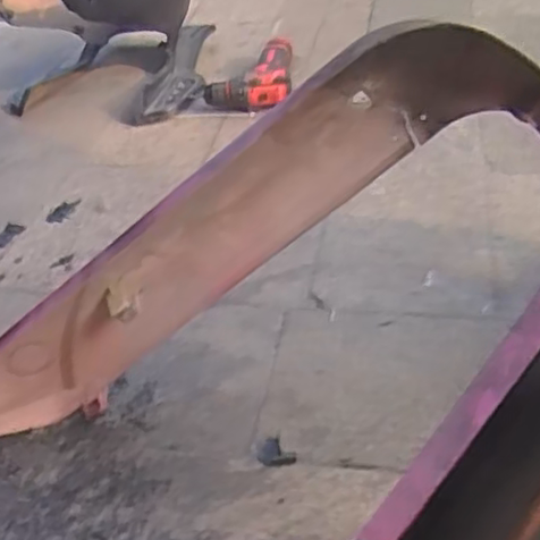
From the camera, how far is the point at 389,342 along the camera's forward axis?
75.1 centimetres

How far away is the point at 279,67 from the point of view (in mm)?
1168

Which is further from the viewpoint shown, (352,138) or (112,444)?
(112,444)

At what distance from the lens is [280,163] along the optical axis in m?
0.625

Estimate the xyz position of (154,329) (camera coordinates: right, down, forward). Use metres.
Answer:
(-0.106, 0.054, 0.687)

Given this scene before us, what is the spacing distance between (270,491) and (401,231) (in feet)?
1.243

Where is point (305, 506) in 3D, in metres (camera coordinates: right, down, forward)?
(0.029, 0.189, 0.616)

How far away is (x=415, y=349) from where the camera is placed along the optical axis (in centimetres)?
73.3

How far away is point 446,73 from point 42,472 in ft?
1.580

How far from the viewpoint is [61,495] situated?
0.646 metres

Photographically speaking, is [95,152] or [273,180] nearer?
[273,180]

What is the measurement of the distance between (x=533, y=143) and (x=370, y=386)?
480mm

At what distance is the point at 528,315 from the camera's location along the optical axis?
0.354 m

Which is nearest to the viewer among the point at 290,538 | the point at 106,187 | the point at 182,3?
the point at 290,538

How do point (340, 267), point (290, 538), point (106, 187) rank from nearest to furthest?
point (290, 538) < point (340, 267) < point (106, 187)

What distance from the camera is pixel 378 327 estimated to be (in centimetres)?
76.9

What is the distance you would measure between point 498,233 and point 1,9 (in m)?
0.774

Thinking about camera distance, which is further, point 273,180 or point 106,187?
point 106,187

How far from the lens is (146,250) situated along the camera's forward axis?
645 mm

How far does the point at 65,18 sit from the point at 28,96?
0.146 m

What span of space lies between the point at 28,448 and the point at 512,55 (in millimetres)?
538

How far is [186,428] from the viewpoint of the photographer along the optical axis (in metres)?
0.690

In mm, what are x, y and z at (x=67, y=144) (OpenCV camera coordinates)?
(-313, -193, 1130)
